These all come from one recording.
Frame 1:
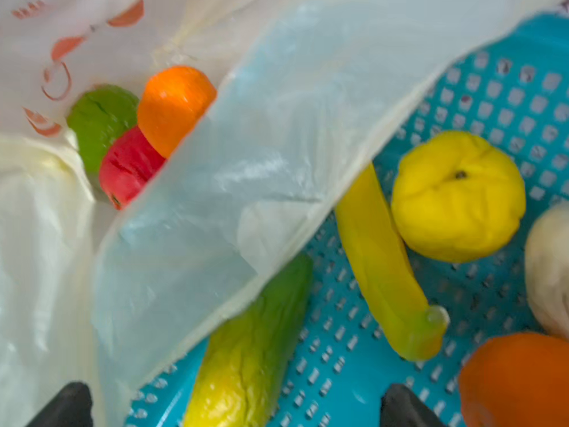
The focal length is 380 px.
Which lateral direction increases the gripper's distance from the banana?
left
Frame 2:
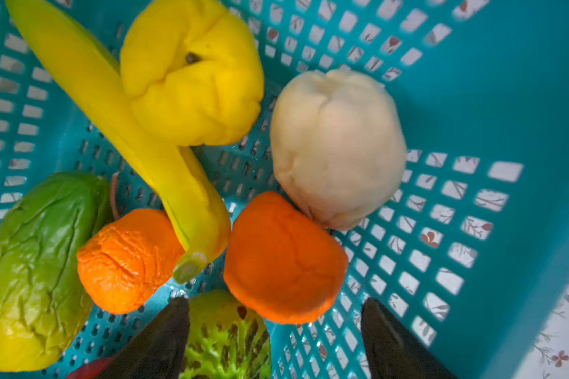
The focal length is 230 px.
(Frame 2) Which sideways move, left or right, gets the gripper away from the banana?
right
